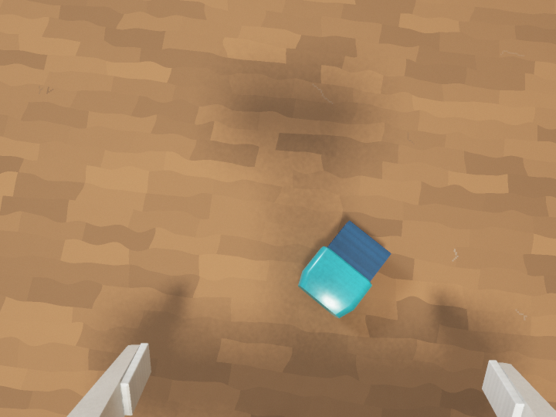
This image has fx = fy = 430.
Compute the lateral displacement of the plug near 343,270 from the center of the fingertips.
Answer:
It comes to 12 millimetres right.
If I want the jaws centered on the plug near 343,270 vertically in the wrist view, how far up or down do I go?
Answer:
7 millimetres up.
gripper to the spot at pixel 354,178: go left or go right?
Answer:
Right, no doubt.
